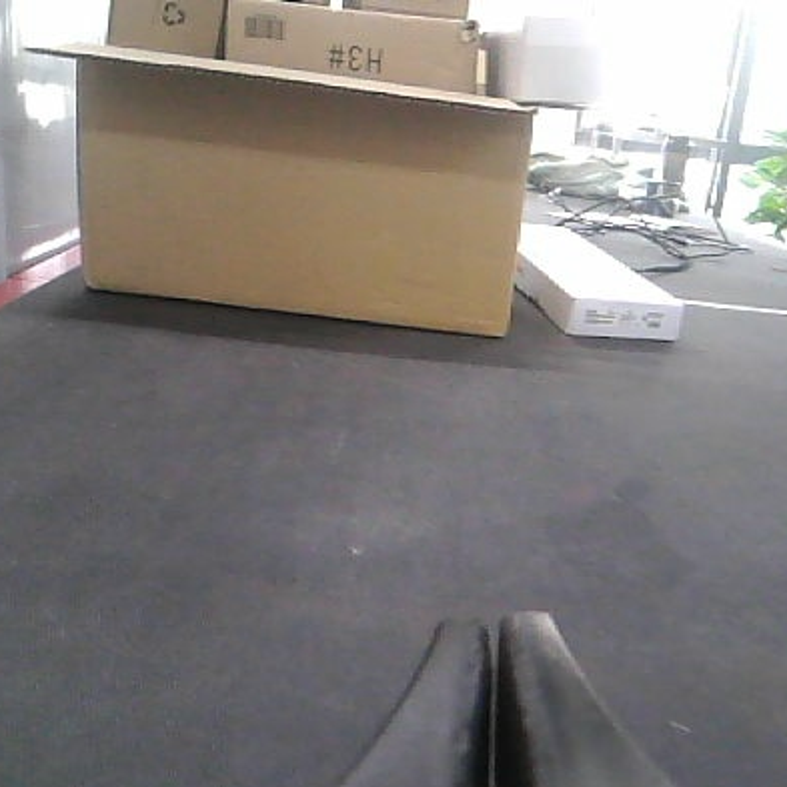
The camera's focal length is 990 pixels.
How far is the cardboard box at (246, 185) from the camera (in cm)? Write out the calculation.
Real size ≈ 43.7 cm
Edge pixels: (81, 165), (519, 218)
Size in the image = √((519 - 81)² + (218 - 165)²) = 441 px
Distance = focal length · real size / size in the image = 990 · 43.7 / 441 = 98.1 cm
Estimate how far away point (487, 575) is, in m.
0.55
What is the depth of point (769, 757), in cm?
42.3
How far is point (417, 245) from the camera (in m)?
1.03
